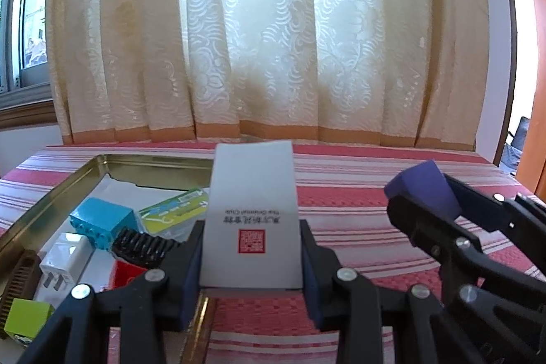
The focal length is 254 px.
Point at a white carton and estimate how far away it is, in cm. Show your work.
Position in the image: (254, 212)
Endpoints: (205, 216), (298, 215)
Span in pixels = sqrt((298 - 205)^2 + (216 - 215)^2) = 93 px
Actual span ≈ 4.0 cm
Distance from the camera = focal length * actual span / span in pixels = 254 * 4.0 / 93 = 10.9 cm
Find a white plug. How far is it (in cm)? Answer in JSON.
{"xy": [61, 263], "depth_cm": 15.7}
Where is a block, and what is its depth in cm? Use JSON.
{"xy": [422, 187], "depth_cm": 11.1}
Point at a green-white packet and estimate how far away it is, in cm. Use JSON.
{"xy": [171, 210], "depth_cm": 23.4}
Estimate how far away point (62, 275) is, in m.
0.154
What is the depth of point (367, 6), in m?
0.372
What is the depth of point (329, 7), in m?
0.401
